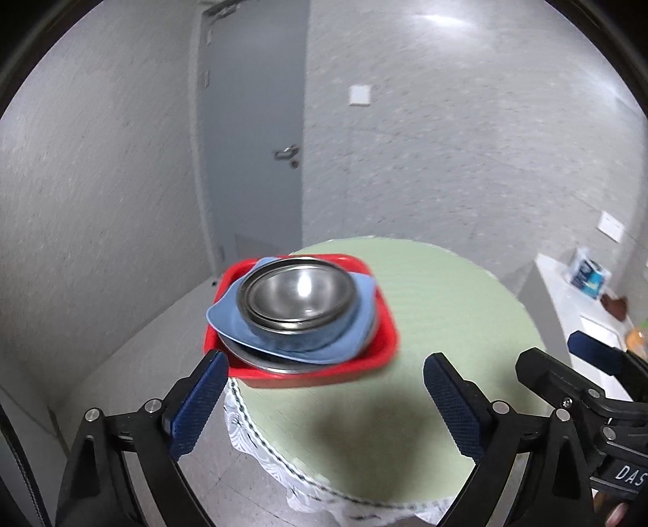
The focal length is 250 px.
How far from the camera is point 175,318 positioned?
1.670 metres

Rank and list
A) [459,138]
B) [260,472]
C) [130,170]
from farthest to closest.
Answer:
[130,170], [260,472], [459,138]

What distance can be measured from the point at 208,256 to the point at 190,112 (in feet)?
3.783

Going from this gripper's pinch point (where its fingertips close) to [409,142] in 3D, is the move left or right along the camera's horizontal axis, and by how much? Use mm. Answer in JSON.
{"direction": "right", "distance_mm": 330}

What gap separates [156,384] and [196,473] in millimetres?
630

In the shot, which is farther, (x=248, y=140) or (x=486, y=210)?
(x=248, y=140)

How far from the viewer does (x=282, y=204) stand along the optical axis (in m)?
1.323

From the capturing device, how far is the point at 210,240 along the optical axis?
1827 mm

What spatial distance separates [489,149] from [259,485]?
64.67 inches

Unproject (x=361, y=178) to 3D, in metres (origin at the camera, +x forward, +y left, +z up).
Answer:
(0.974, -0.166, 0.419)

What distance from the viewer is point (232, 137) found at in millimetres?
1256

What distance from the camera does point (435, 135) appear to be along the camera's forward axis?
2.419ft

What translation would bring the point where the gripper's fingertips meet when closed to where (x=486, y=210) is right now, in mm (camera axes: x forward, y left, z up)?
(640, -619, 295)

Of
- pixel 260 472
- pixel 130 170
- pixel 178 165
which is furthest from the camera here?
pixel 178 165

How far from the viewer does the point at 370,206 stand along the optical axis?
3.329ft

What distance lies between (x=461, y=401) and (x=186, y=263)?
6.605 feet

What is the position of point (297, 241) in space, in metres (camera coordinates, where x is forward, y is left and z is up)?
(1.395, 0.134, 0.216)

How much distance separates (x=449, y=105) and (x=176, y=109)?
5.134ft

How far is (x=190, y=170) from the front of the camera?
147.9 centimetres

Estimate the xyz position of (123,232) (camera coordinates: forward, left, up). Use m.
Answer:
(1.189, 1.229, 0.295)

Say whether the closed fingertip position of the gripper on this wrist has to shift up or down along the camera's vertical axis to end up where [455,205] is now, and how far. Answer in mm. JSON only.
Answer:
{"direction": "up", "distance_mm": 315}

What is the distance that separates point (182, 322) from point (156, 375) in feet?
1.606

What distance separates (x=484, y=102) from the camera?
571mm

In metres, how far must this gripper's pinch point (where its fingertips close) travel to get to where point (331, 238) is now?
1.086

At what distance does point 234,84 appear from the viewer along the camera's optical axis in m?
1.056

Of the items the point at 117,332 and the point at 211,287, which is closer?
the point at 117,332

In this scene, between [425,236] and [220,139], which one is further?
[220,139]
